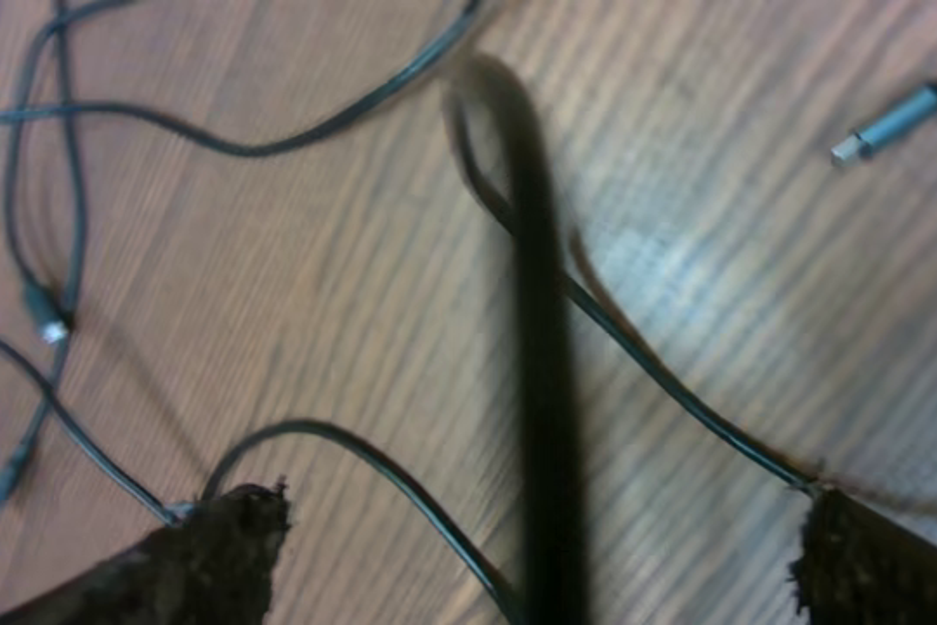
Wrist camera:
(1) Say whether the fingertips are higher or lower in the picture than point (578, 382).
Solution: lower
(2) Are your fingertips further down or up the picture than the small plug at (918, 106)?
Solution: down
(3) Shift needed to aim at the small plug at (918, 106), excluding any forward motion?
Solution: right: 105mm / up: 58mm
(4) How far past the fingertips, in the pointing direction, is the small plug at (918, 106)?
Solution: 98mm
